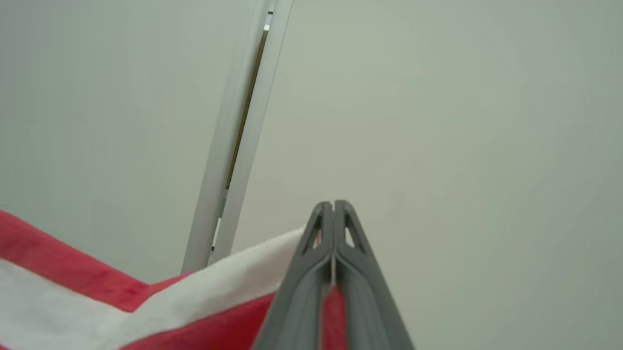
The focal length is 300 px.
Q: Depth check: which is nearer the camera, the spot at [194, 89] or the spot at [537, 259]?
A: spot at [537, 259]
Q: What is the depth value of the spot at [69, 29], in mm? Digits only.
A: 619
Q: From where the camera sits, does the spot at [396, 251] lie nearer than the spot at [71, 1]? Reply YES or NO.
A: YES
